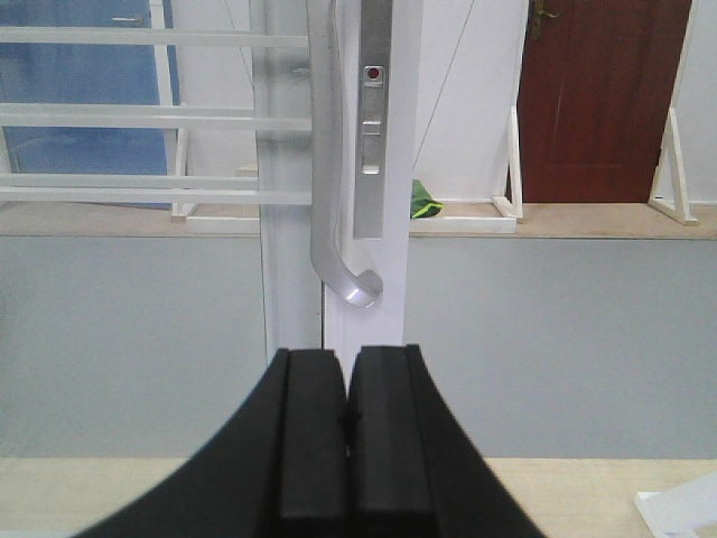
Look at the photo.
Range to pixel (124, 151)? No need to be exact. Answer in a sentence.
As far as I can tell, pixel (124, 151) is 523 mm from the camera.
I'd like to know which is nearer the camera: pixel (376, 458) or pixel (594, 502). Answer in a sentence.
Comparing how far pixel (376, 458) and pixel (594, 502) are from the camera, the nearer is pixel (376, 458).
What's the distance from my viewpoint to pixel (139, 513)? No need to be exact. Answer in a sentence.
The camera depth at pixel (139, 513) is 66 mm.
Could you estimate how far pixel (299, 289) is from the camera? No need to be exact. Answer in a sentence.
The distance from the camera to pixel (299, 289) comes out to 540 mm.
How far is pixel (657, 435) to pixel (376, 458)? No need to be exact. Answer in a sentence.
The distance of pixel (657, 435) from pixel (376, 458) is about 1630 mm.
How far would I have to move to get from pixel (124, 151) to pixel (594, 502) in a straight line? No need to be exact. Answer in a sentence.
Measured point to point, pixel (124, 151) and pixel (594, 502) are 1196 mm apart.
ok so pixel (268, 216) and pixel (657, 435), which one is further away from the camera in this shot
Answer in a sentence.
For pixel (268, 216) versus pixel (657, 435), the deeper object is pixel (657, 435).
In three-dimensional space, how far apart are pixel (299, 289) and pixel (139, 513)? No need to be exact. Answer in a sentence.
A string stretched from pixel (299, 289) to pixel (139, 513) would measure 475 mm.
